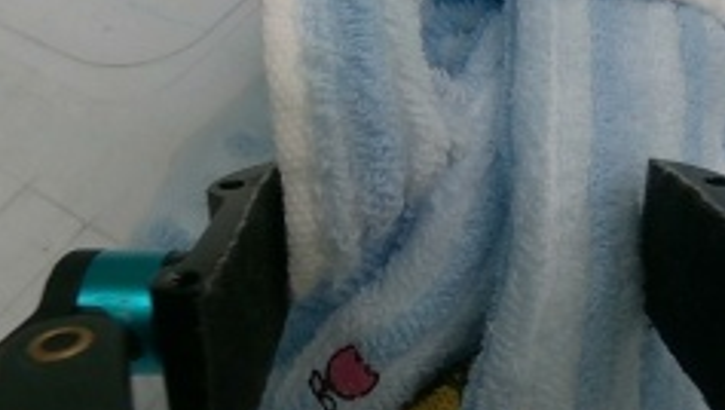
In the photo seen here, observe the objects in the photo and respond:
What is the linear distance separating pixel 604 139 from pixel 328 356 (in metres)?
0.05

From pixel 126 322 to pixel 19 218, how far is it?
0.10 m

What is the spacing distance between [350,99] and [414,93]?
0.01m

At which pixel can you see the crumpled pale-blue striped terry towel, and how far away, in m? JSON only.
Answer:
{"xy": [607, 50], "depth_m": 0.117}

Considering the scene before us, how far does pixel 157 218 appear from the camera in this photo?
0.503ft

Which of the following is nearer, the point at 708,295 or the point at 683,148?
the point at 708,295

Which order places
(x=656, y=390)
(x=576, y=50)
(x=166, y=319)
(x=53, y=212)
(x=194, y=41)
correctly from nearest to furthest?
(x=166, y=319), (x=656, y=390), (x=576, y=50), (x=53, y=212), (x=194, y=41)

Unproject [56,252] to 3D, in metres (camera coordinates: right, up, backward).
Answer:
(-0.067, -0.010, -0.151)

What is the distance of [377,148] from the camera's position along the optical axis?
104 mm

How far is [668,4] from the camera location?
12.4 cm

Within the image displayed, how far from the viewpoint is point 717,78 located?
4.71 inches

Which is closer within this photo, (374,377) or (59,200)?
(374,377)

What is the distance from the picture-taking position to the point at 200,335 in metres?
0.07

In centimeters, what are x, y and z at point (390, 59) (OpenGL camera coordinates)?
(0.4, 2.3, -10.3)

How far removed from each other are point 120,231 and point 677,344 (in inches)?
4.64

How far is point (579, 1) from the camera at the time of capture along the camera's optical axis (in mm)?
119

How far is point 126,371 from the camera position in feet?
0.20

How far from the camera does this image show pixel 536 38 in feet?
0.38
